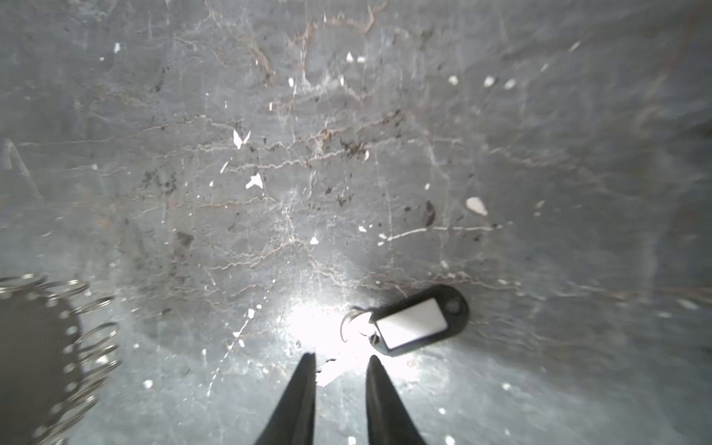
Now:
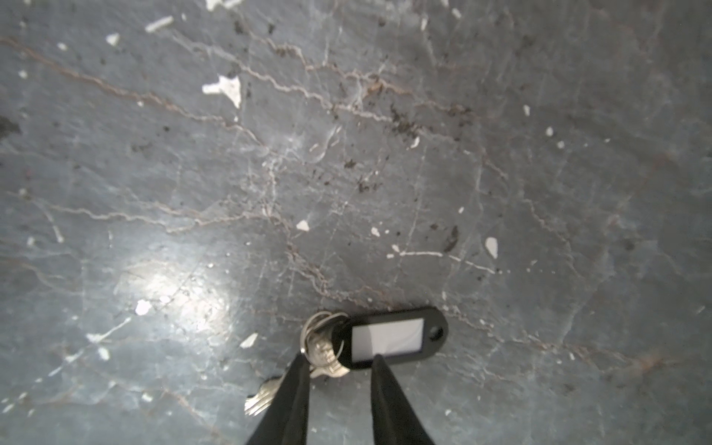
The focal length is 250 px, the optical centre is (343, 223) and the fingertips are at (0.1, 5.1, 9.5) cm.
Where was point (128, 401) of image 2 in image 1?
[258, 373]
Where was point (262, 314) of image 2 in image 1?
[309, 306]
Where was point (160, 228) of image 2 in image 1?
[247, 266]
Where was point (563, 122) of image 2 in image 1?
[501, 65]
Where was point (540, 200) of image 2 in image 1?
[513, 143]
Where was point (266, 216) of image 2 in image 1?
[292, 242]
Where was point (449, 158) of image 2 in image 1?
[397, 153]
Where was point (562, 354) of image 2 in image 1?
[664, 303]
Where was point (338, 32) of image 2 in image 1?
[296, 120]
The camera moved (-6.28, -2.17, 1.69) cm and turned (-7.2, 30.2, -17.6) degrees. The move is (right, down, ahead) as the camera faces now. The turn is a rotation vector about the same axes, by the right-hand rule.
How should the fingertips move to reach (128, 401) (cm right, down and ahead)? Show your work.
Same point in image 1: (258, 373)
Lens distortion: small
Without the rotation = (258, 373) rotated by (7.2, -30.2, 17.6) degrees = (9, 324)
Parallax in x = 9 - 128 = -119 px
Pixels from centre = 9 - 343 = -334 px
Depth = (focal length × move right - pixels from centre × move ahead) / parallax = (250 × (-6.28) - (-334) × 1.69) / (-119) = (-1570 - (-564.46)) / (-119) = -1005.54 / (-119) = 8.4 cm
Right of the camera ≈ -7.2 cm
Down from the camera ≈ 5.6 cm
From the fingertips = (right, down, depth) - fingertips = (-7.2, 5.6, 8.4) - (0.1, 5.1, 9.5) = (-7.3, 0.5, -1.1) cm
Would closing now pinch that exact spot? no
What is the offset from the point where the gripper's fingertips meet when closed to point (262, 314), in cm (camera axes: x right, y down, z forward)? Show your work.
Same point in image 1: (309, 306)
Lens distortion: small
Without the rotation = (309, 306) rotated by (7.2, -30.2, 17.6) degrees = (127, 249)
Parallax in x = 127 - 262 = -135 px
Pixels from centre = 127 - 343 = -216 px
Depth = (focal length × move right - pixels from centre × move ahead) / parallax = (250 × (-6.28) - (-216) × 1.69) / (-135) = (-1570 - (-365.04)) / (-135) = -1204.96 / (-135) = 8.9 cm
Right of the camera ≈ -2.9 cm
Down from the camera ≈ 3.0 cm
From the fingertips = (right, down, depth) - fingertips = (-2.9, 3.0, 8.9) - (0.1, 5.1, 9.5) = (-3.0, -2.1, -0.6) cm
Would closing now pinch that exact spot? no
